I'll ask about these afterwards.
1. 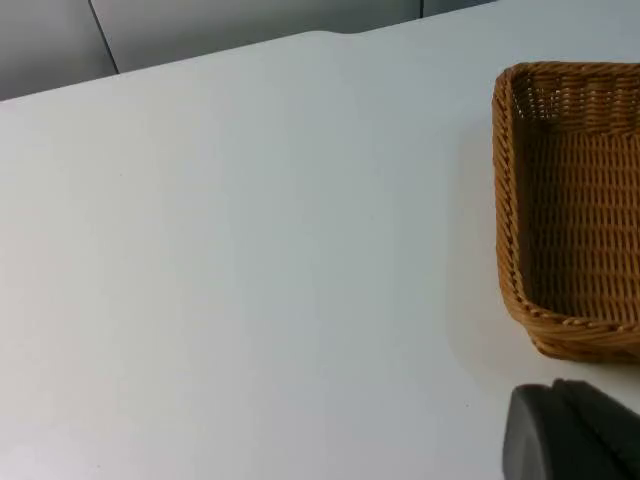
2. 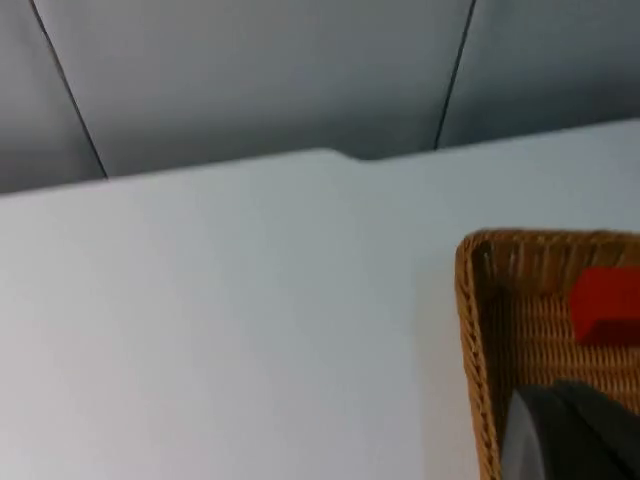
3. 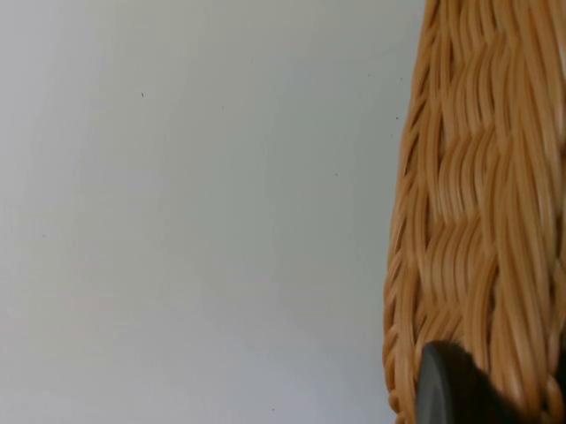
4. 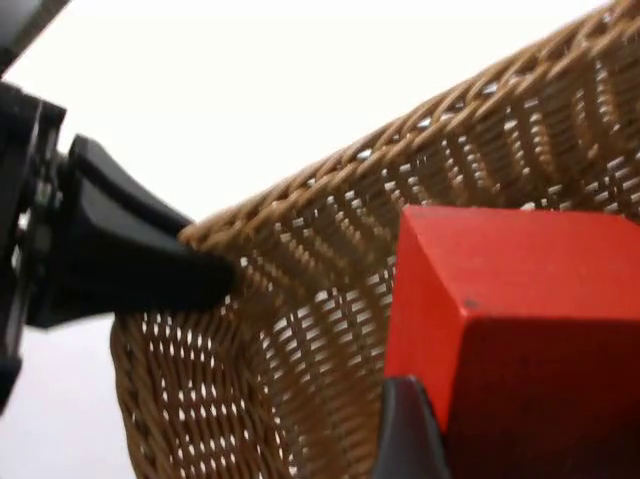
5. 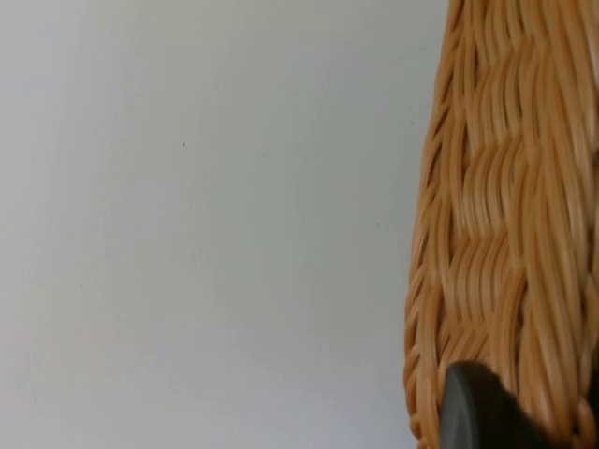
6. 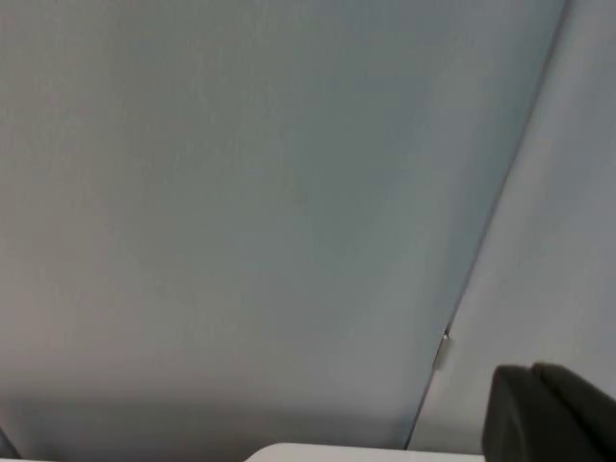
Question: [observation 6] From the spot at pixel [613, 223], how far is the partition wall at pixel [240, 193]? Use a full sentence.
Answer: From the spot at pixel [613, 223] to the partition wall at pixel [240, 193] it is 23.1 centimeters.

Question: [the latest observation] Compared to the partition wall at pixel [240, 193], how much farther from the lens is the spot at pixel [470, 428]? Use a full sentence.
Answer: The distance from the camera to the spot at pixel [470, 428] exceeds that to the partition wall at pixel [240, 193] by 17.3 centimeters.

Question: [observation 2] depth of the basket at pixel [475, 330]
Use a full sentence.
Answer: Along the camera's viewing axis, the basket at pixel [475, 330] is 50.0 centimeters out.

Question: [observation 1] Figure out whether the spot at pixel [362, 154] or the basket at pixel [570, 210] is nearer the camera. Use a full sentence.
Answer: Of the basket at pixel [570, 210] and the spot at pixel [362, 154], the one in front from the camera's view is the basket at pixel [570, 210].

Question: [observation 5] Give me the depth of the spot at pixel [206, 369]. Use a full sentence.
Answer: From the look of it, the spot at pixel [206, 369] is 24.7 centimeters from the camera.

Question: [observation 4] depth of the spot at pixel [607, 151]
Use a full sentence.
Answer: The spot at pixel [607, 151] lies at roughly 24.7 centimeters from the camera.

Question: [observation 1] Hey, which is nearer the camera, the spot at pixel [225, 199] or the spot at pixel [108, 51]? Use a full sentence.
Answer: Of the spot at pixel [225, 199] and the spot at pixel [108, 51], the one in front from the camera's view is the spot at pixel [225, 199].

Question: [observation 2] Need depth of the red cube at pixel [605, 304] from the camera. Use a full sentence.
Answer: The distance between the lens and the red cube at pixel [605, 304] is 52.3 centimeters.

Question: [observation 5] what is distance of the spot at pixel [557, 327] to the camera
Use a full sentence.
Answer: The camera is separated from the spot at pixel [557, 327] by 9.5 centimeters.

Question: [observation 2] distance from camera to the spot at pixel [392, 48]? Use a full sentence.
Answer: The spot at pixel [392, 48] has a depth from the camera of 63.8 centimeters.

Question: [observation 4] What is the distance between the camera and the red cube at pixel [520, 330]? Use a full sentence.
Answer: The picture puts the red cube at pixel [520, 330] at a depth of 9.5 centimeters.

